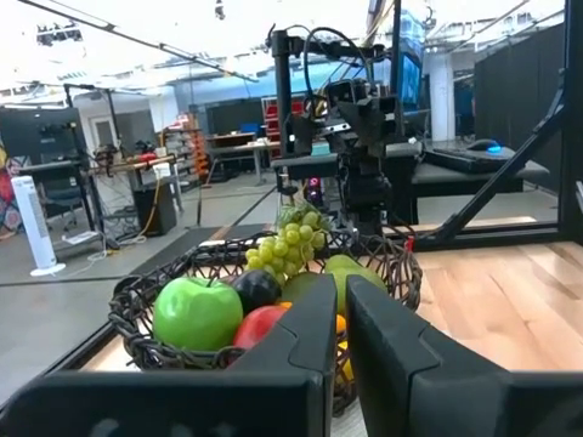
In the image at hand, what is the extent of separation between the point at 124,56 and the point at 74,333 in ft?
10.691

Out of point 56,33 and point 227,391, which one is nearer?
point 227,391

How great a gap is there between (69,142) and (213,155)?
140.9 centimetres

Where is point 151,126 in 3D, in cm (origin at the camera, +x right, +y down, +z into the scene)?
(-158.1, -103.5, 449.5)

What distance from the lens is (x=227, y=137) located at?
450.4cm

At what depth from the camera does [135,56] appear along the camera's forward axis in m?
4.289

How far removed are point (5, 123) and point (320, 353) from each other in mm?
4397

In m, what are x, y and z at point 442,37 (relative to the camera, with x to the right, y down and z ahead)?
(1.478, -1.773, 3.784)

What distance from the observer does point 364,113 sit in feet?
1.571

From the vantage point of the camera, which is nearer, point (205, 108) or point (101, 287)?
point (101, 287)

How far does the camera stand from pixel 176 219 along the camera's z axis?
12.183 feet

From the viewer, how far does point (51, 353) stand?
1950mm

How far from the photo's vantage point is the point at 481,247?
53.3 centimetres

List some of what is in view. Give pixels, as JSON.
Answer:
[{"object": "basket", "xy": [137, 322]}]

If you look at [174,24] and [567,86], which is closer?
[567,86]

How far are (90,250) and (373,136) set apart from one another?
3.321 meters

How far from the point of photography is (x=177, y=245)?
306.4 centimetres

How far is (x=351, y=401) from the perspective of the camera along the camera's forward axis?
297 millimetres
